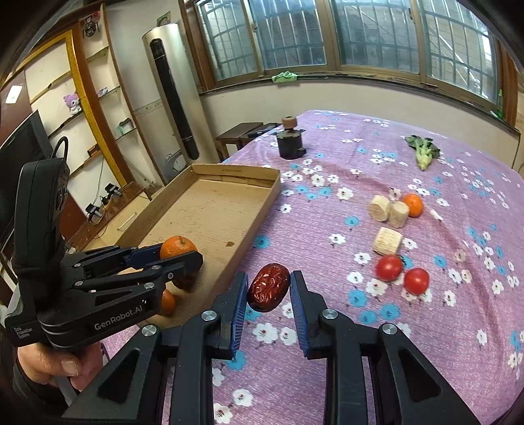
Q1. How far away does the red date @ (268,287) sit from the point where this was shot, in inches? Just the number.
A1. 4.3

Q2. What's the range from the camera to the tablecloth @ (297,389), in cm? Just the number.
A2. 13.6

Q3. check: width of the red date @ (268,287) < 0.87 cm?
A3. no

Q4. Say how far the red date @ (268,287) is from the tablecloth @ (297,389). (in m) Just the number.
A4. 0.120

